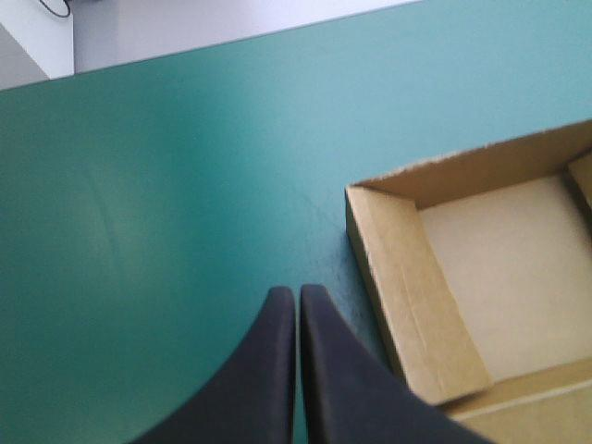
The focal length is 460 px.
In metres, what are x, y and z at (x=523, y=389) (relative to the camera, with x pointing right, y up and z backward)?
(0.165, -0.137, -0.331)

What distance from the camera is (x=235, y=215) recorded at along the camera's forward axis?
0.479 m

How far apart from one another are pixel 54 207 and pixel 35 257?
56 mm

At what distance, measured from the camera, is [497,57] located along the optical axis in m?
0.517

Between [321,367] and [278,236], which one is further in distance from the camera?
[278,236]

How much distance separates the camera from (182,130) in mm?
524

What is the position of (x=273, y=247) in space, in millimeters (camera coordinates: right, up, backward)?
(-19, -49, -462)

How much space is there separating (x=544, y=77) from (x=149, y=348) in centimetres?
49.6

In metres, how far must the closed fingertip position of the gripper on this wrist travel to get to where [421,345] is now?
0.244

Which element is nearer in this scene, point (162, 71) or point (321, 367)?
point (321, 367)

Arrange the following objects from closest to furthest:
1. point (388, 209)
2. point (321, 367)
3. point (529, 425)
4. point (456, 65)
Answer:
point (321, 367), point (529, 425), point (388, 209), point (456, 65)

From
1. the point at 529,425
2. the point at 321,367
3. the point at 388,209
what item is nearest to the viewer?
the point at 321,367

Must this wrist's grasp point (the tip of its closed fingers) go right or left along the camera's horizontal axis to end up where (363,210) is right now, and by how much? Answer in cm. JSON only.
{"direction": "right", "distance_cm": 5.5}

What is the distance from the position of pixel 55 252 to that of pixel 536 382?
457 millimetres

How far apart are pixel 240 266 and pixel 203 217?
6.8 centimetres

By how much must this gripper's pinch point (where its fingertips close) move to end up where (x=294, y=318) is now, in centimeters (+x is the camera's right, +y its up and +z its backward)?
(-0.1, 0.6, 2.1)

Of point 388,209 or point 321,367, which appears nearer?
point 321,367

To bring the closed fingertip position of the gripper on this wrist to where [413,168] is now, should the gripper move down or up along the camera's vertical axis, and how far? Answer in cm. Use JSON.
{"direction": "up", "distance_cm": 5.6}

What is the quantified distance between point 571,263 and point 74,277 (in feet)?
1.565

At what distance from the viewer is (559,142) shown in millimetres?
381

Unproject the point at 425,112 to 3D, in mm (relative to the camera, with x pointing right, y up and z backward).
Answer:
(144, 95, -501)

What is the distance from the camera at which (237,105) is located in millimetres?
529

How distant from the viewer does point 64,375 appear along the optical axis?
0.435 metres

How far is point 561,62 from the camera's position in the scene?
50.6cm

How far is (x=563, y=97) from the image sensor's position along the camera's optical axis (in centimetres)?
48.9

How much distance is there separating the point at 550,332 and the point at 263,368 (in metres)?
0.402

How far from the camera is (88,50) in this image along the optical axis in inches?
58.27
